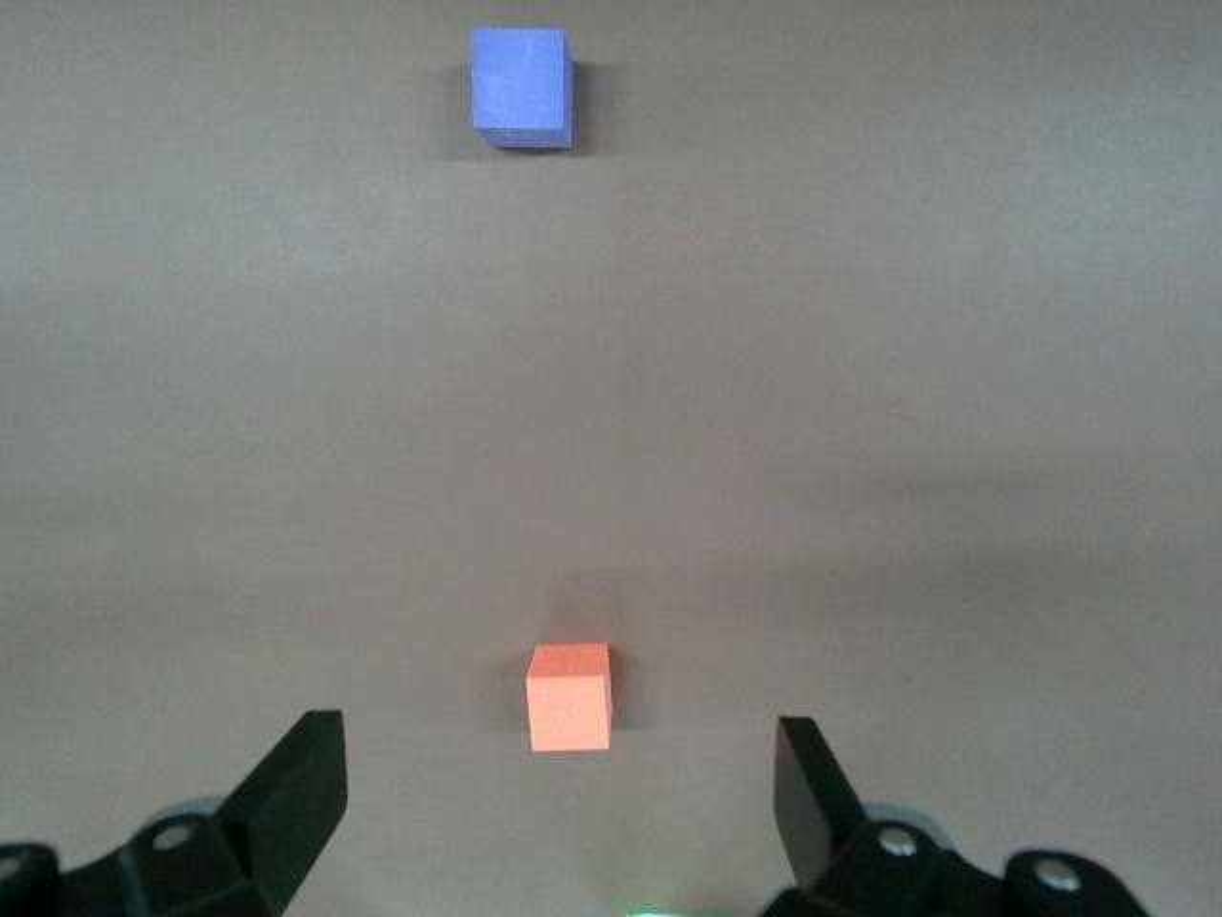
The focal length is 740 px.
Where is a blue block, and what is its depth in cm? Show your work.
Pixel: (520, 65)
Edges: (472, 88), (571, 88)
Span in pixels = 571 - 472 = 99 px
Physical span ≈ 6.5 cm
Distance from the camera = focal length × physical span / span in pixels = 740 × 6.5 / 99 = 48.6 cm
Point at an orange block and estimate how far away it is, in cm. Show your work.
Pixel: (569, 673)
Edges: (568, 644), (571, 749)
Span in pixels = √((571 - 568)² + (749 - 644)²) = 105 px
Physical span ≈ 8.2 cm
Distance from the camera = focal length × physical span / span in pixels = 740 × 8.2 / 105 = 57.8 cm
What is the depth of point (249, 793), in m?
0.118
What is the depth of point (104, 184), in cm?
55.4
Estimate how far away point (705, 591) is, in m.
0.607
